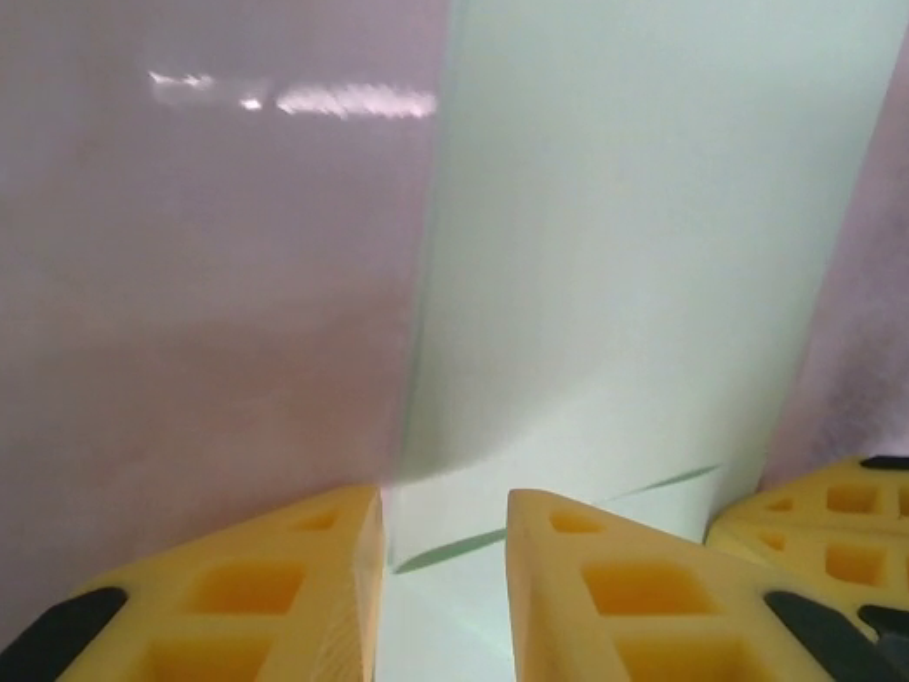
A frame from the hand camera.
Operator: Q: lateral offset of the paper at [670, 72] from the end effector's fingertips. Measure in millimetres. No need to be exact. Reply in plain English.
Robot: 33 mm right, roughly.
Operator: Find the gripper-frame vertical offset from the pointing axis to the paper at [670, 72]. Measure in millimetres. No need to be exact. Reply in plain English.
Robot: Offset is 54 mm up.
